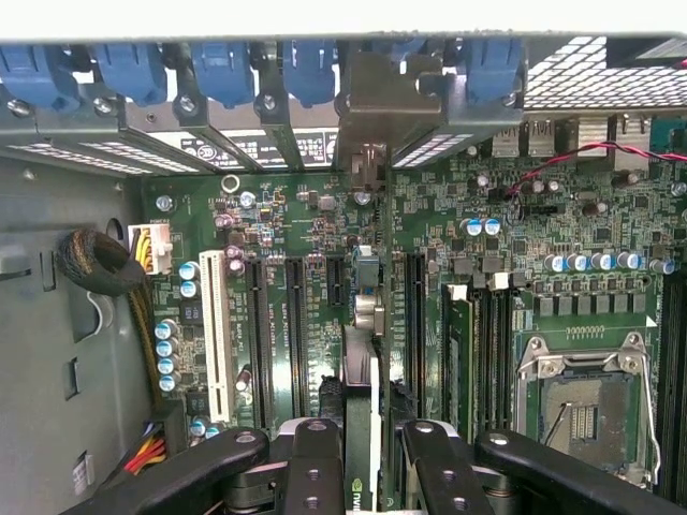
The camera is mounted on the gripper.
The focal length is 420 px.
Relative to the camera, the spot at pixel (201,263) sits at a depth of 205mm.
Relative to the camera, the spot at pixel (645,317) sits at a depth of 231mm.
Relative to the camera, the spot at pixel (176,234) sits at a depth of 215mm.
